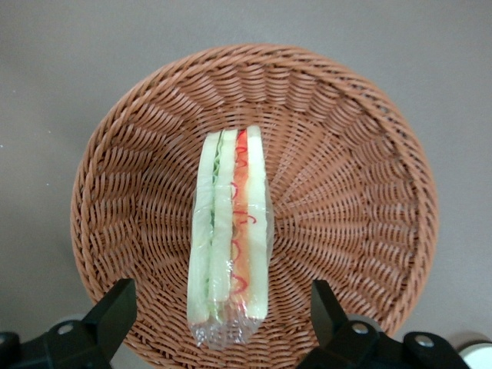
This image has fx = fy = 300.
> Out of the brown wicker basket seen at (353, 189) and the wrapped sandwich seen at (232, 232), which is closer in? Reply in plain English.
The wrapped sandwich, by the look of it.
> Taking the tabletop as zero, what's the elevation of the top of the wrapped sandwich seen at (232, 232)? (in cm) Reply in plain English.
It reaches 13.2 centimeters.
